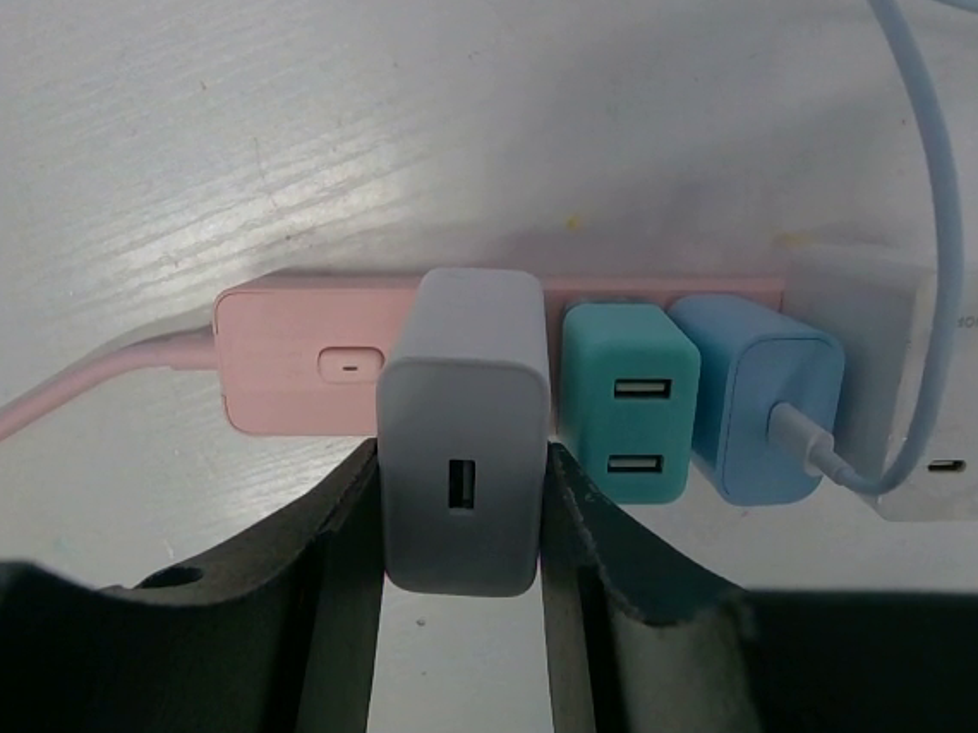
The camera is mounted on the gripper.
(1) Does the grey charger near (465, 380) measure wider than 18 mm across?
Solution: yes
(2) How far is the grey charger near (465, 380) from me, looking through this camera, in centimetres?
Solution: 12.0 cm
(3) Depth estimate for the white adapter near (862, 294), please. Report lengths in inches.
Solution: 5.8 in
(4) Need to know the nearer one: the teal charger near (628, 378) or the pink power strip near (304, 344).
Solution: the teal charger
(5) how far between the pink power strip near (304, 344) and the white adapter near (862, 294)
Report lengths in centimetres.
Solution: 14.0 cm
